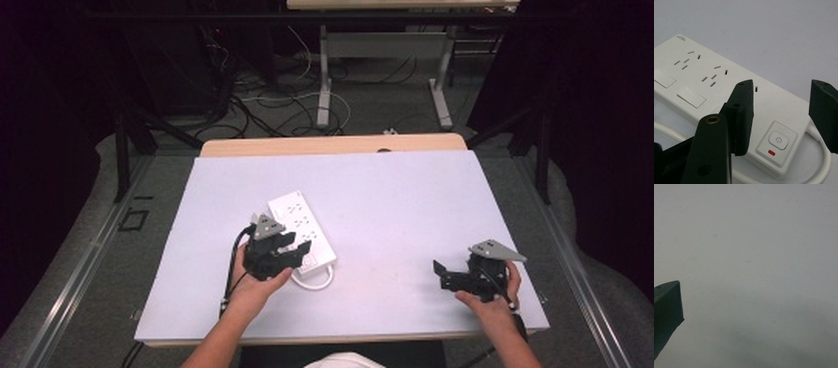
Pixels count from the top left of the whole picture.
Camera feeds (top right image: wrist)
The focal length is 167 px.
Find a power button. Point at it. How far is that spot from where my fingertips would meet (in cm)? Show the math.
Where the fingertips would meet: pixel (784, 103), depth ≈ 11.4 cm
Power button: pixel (777, 140), depth ≈ 15.9 cm
Ahead = object depth − fingertip depth = 15.9 − 11.4 = 4.5 cm
Right of the fingertips ≈ -0.3 cm
Down from the fingertips ≈ 3.9 cm
Distance = √(ahead² + right² + down²) = √(4.5² + (-0.3)² + 3.9²) = 6.0 cm
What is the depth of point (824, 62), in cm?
27.1
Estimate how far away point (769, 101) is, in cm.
18.6
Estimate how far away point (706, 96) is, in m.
0.180
